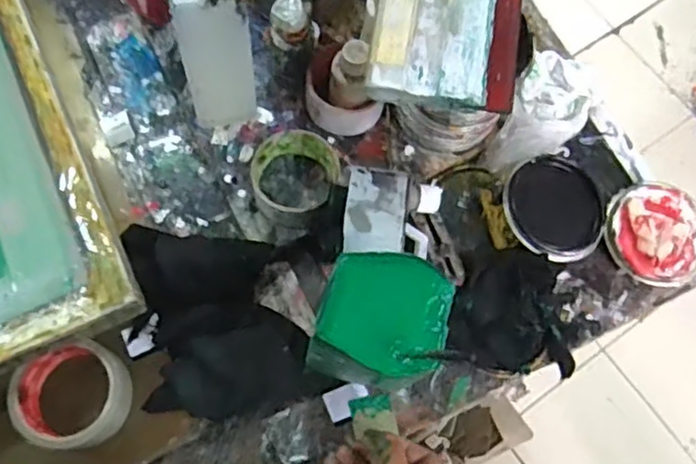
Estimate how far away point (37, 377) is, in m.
0.540
